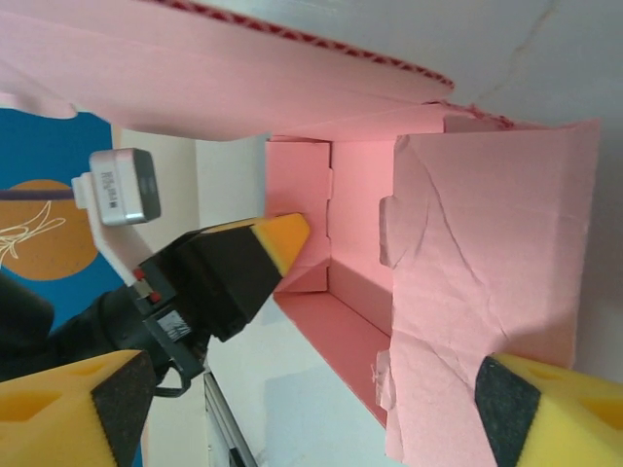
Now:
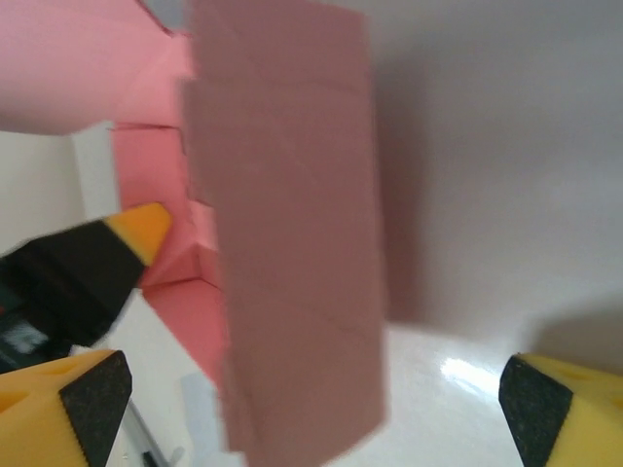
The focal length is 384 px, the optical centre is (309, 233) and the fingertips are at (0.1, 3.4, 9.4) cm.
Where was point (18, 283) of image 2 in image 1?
[175, 276]
